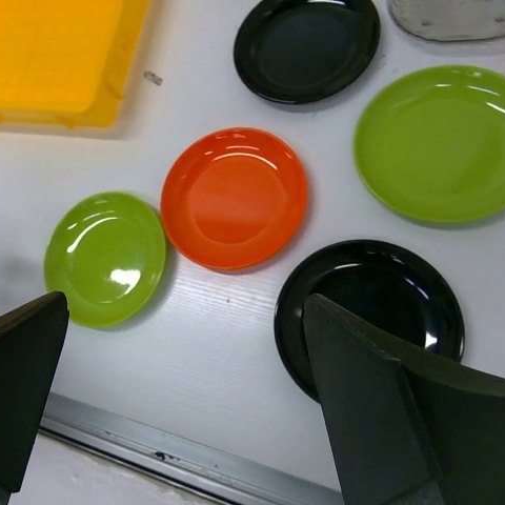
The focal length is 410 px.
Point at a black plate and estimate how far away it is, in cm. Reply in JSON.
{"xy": [301, 49], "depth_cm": 44.0}
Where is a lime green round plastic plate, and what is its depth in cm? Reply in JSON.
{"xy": [441, 137], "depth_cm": 37.6}
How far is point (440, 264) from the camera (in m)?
0.353
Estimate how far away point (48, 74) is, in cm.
56.0
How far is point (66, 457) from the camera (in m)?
0.415
